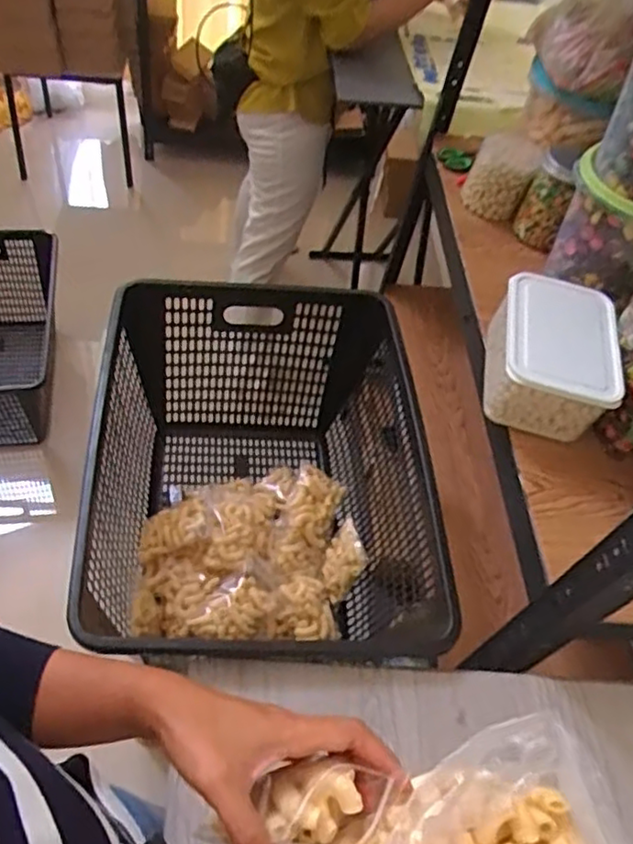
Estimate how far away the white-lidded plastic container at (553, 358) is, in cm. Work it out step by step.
Edge pixels: (552, 277), (552, 440)
Actual size: about 19.5 cm
Apparent size = 440 - 277 = 163 px
Focal length: about 650 px
Depth = focal length * actual size / apparent size = 650 * 19.5 / 163 = 77.8 cm
